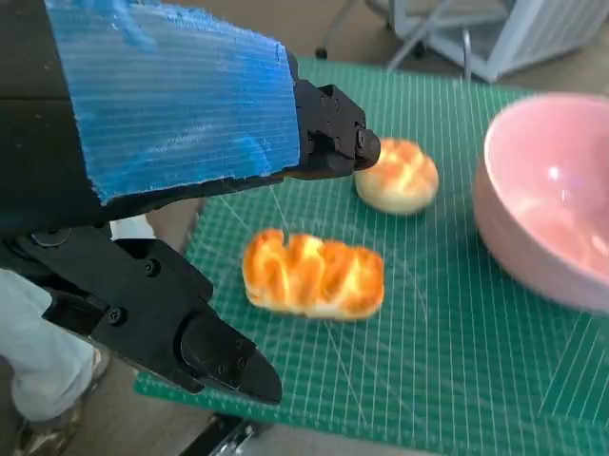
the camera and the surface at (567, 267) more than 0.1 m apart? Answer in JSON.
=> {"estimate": true}
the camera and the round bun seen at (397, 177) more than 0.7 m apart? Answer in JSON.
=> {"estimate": false}
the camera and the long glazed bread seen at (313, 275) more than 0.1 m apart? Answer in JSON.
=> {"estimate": true}
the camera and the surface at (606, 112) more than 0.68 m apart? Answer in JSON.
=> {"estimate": false}
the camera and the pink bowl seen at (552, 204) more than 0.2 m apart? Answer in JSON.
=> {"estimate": true}
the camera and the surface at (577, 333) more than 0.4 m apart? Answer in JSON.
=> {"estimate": false}
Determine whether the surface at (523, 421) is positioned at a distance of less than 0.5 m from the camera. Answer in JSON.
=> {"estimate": true}
